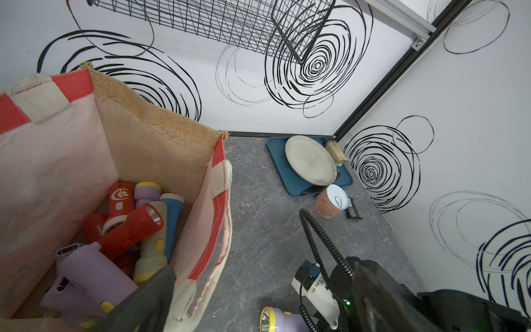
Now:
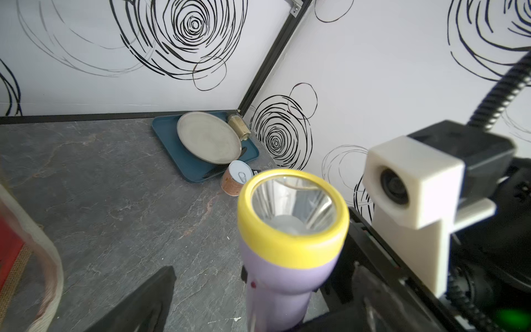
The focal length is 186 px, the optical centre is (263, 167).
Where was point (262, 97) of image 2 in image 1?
[362, 126]
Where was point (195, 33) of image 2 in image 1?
[315, 72]
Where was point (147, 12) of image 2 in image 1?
[286, 60]
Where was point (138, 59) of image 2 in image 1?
[269, 94]
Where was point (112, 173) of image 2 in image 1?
[240, 177]
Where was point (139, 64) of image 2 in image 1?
[269, 97]
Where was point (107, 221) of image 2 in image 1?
[235, 212]
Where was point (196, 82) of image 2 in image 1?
[304, 110]
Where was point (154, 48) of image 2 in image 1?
[282, 85]
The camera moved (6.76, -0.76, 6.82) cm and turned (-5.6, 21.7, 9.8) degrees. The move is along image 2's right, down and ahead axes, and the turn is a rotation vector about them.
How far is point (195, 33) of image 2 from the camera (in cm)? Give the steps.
Same point in image 1: (315, 72)
Lens distortion: small, but non-square pixels can throw off triangulation
Depth by eye ≈ 47.6 cm
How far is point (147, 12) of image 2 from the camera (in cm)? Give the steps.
Same point in image 1: (286, 60)
Lens distortion: small, but non-square pixels can throw off triangulation
Depth by eye ≈ 38.5 cm
